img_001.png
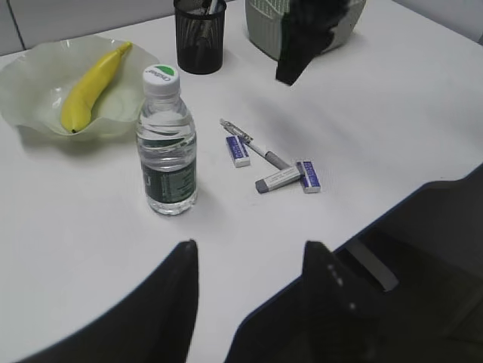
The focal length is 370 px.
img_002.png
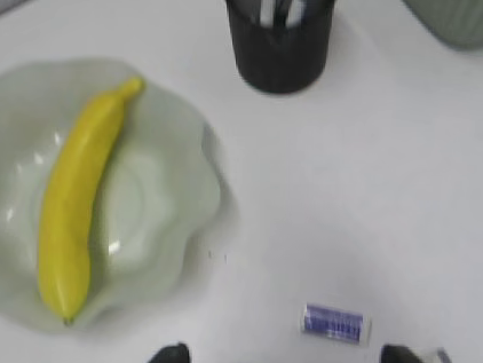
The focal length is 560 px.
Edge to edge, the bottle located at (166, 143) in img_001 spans 56 millimetres.
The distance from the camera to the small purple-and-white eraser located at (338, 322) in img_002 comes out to 425 millimetres.
